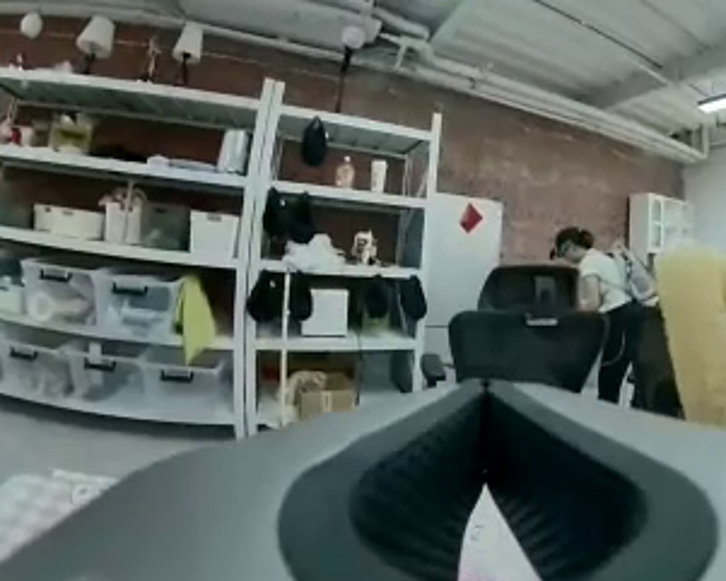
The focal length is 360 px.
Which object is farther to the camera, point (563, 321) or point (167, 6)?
point (167, 6)

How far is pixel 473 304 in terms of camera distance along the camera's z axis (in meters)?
2.245

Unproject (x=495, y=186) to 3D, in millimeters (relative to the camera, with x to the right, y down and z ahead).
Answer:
(1071, -841, 2779)

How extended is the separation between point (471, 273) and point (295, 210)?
3.636 feet

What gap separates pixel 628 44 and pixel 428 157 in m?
1.834

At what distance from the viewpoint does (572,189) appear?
9.602ft

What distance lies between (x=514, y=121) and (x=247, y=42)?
2250 mm

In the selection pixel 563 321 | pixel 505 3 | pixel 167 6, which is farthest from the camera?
pixel 167 6

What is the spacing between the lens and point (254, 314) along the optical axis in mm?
1960

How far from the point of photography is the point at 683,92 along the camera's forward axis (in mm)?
2167

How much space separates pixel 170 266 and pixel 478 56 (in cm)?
274.5

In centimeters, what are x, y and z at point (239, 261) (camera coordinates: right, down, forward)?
(-63.1, -13.4, 192.9)

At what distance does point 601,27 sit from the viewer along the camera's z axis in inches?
67.17

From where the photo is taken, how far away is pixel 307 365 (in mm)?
2496

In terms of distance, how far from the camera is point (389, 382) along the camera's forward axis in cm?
262.3

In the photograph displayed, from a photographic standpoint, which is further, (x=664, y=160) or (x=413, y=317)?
(x=664, y=160)

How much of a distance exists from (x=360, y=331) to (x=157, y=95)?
1727mm

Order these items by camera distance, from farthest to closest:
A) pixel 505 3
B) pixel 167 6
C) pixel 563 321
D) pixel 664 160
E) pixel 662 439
1. pixel 664 160
2. pixel 167 6
3. pixel 505 3
4. pixel 563 321
5. pixel 662 439

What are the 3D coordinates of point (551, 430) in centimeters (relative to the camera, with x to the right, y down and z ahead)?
(4.1, 3.4, 7.7)

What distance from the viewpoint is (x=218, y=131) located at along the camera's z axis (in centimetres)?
232.2

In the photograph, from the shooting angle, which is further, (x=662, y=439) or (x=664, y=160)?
(x=664, y=160)

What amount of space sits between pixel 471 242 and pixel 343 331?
36.61 inches

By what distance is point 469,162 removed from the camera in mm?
2713
